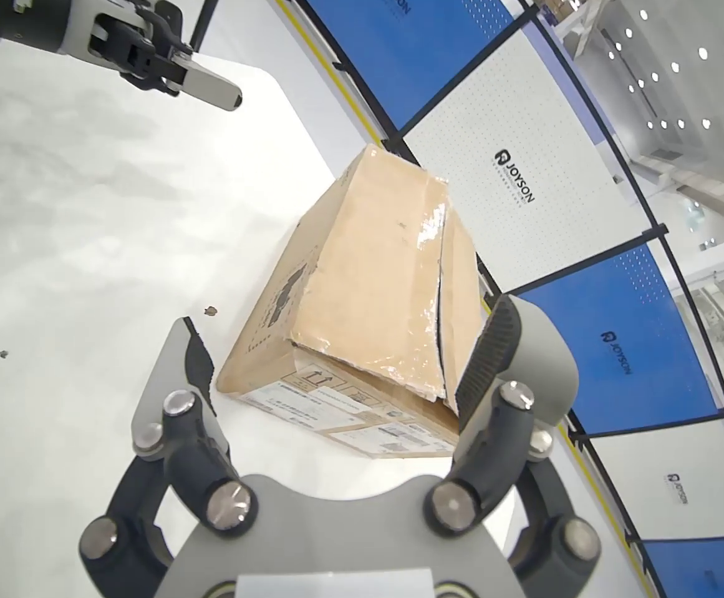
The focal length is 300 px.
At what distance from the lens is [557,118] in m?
1.791

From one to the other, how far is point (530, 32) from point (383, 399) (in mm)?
2408

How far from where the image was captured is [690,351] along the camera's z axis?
6.455ft

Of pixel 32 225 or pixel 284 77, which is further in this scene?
pixel 284 77

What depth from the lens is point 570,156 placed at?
184.9 centimetres

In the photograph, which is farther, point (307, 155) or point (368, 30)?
point (368, 30)

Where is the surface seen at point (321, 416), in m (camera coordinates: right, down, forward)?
(-0.041, 0.119, 0.306)

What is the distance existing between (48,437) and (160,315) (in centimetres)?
12.6

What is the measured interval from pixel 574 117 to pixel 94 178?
236.6 centimetres

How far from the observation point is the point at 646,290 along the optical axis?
77.33 inches

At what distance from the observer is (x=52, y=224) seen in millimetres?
262

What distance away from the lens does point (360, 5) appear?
1.979 metres

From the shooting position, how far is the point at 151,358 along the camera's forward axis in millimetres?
280

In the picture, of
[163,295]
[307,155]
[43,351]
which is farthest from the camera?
[307,155]

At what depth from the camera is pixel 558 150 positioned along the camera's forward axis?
73.48 inches

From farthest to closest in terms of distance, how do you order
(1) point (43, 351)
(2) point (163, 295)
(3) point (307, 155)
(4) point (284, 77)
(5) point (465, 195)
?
(5) point (465, 195) → (4) point (284, 77) → (3) point (307, 155) → (2) point (163, 295) → (1) point (43, 351)

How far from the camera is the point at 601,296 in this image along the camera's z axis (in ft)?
6.967

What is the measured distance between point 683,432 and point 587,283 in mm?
1410

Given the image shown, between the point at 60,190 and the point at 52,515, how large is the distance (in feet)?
0.931

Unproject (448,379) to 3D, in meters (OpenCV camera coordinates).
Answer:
(0.079, 0.076, 0.281)

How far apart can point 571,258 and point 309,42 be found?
2.476 meters

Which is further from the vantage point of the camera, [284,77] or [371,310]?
[284,77]

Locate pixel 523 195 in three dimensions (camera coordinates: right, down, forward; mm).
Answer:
(1138, -710, 2084)
